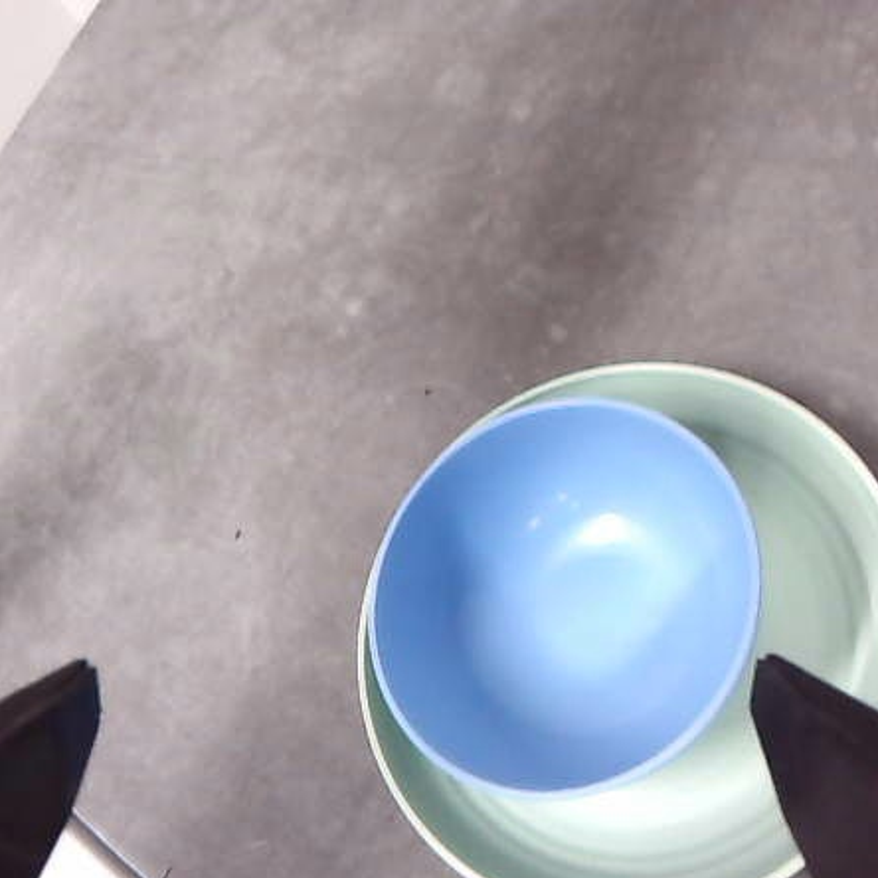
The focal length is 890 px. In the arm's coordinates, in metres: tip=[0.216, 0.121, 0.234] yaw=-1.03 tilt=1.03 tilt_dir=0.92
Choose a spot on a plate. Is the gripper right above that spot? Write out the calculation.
Plate: at (679, 845)
Where the gripper would land: (760, 869)
Offset right in the image ≈ -0.028 m
Offset up in the image ≈ 0.011 m
Image right, in the arm's axes = (cos(yaw), sin(yaw)) = (cos(-1.03), sin(-1.03)) = (0.515, -0.857)
Image up, in the arm's axes = (-sin(yaw), cos(yaw)) = (0.857, 0.515)
Move = offset right · image right + offset up · image up = -0.028 · (0.515, -0.857) + 0.011 · (0.857, 0.515) = (-0.005, 0.030) m
Target = tip + move = (0.216, 0.121) + (-0.005, 0.030) = (0.211, 0.151) m
Length of the move = √((-0.005)² + 0.030²) = 0.030 m
Lined up (within 0.02 m)? 0.030 ≥ 0.02, so no
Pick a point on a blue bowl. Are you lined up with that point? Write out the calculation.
Blue bowl: at (564, 602)
Where the gripper would land: (760, 869)
Offset right in the image ≈ -0.057 m
Offset up in the image ≈ 0.099 m
Image right, in the arm's axes = (cos(yaw), sin(yaw)) = (cos(-1.03), sin(-1.03)) = (0.515, -0.857)
Image up, in the arm's axes = (-sin(yaw), cos(yaw)) = (0.857, 0.515)
Move = offset right · image right + offset up · image up = -0.057 · (0.515, -0.857) + 0.099 · (0.857, 0.515) = (0.055, 0.100) m
Target = tip + move = (0.216, 0.121) + (0.055, 0.100) = (0.271, 0.221) m
Length of the move = √(0.055² + 0.100²) = 0.114 m
Lined up (within 0.02 m)? 0.114 ≥ 0.02, so no
